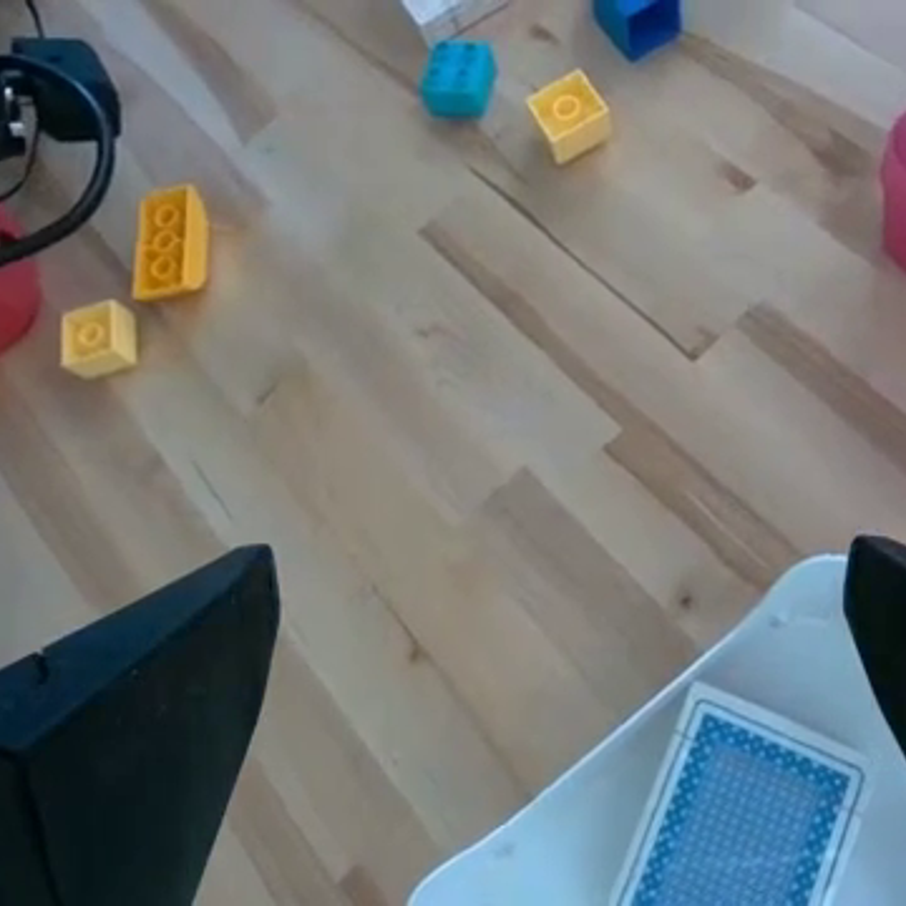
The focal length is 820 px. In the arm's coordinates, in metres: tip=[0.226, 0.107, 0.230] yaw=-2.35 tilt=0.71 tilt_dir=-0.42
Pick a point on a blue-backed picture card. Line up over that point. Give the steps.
Blue-backed picture card: pixel (746, 831)
Where the gripper would land: (695, 653)
Error right in the picture ≈ 0.012 m
Error up in the picture ≈ -0.057 m
Picture right, in the arm's axes = (cos(yaw), sin(yaw)) = (cos(-2.35), sin(-2.35)) = (-0.703, -0.711)
Picture up, in the arm's axes = (-sin(yaw), cos(yaw)) = (0.711, -0.703)
Move = error right × picture right + error up × picture up = 0.012 × (-0.703, -0.711) + (-0.057) × (0.711, -0.703) = (-0.049, 0.032) m
New position = tip + move = (0.226, 0.107) + (-0.049, 0.032) = (0.177, 0.139) m
Distance to move = √((-0.049)² + 0.032²) = 0.059 m
Lined up before moving (within 0.02 m)? 0.059 ≥ 0.02, so no
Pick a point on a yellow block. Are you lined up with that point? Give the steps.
Yellow block: pixel (567, 104)
Where the gripper would land: (695, 653)
Error right in the picture ≈ -0.046 m
Error up in the picture ≈ 0.266 m
Picture right, in the arm's axes = (cos(yaw), sin(yaw)) = (cos(-2.35), sin(-2.35)) = (-0.703, -0.711)
Picture up, in the arm's axes = (-sin(yaw), cos(yaw)) = (0.711, -0.703)
Move = error right × picture right + error up × picture up = -0.046 × (-0.703, -0.711) + 0.266 × (0.711, -0.703) = (0.221, -0.154) m
New position = tip + move = (0.226, 0.107) + (0.221, -0.154) = (0.447, -0.047) m
Distance to move = √(0.221² + (-0.154)²) = 0.269 m
Lined up (within 0.02 m)? 0.269 ≥ 0.02, so no
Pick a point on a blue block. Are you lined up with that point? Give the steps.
Blue block: pixel (461, 74)
Where the gripper would land: (695, 653)
Error right in the picture ≈ -0.102 m
Error up in the picture ≈ 0.297 m
Picture right, in the arm's axes = (cos(yaw), sin(yaw)) = (cos(-2.35), sin(-2.35)) = (-0.703, -0.711)
Picture up, in the arm's axes = (-sin(yaw), cos(yaw)) = (0.711, -0.703)
Move = error right × picture right + error up × picture up = -0.102 × (-0.703, -0.711) + 0.297 × (0.711, -0.703) = (0.283, -0.136) m
New position = tip + move = (0.226, 0.107) + (0.283, -0.136) = (0.509, -0.029) m
Distance to move = √(0.283² + (-0.136)²) = 0.314 m
Lined up (within 0.02 m)? 0.314 ≥ 0.02, so no
